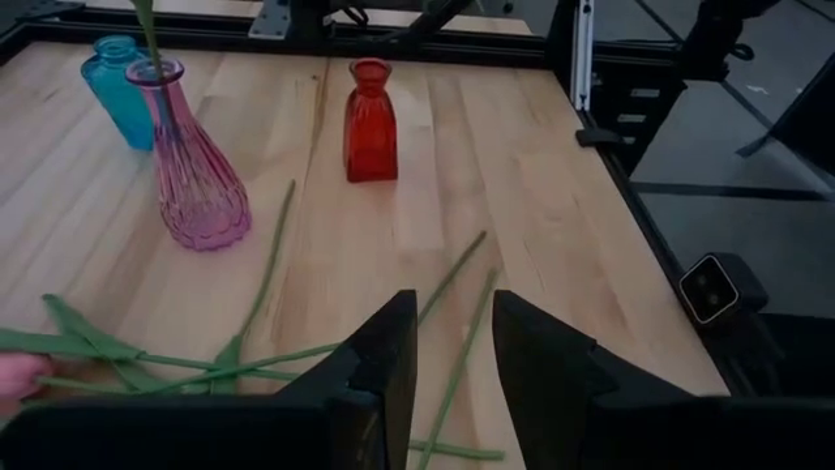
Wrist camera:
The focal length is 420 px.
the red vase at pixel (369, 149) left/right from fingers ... 60 millimeters to the left
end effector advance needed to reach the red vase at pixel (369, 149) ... 316 millimeters
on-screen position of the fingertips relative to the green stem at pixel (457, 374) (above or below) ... above
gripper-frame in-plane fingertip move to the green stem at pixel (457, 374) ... 16 millimeters to the right and 141 millimeters down
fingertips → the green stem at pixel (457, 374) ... 212 millimeters
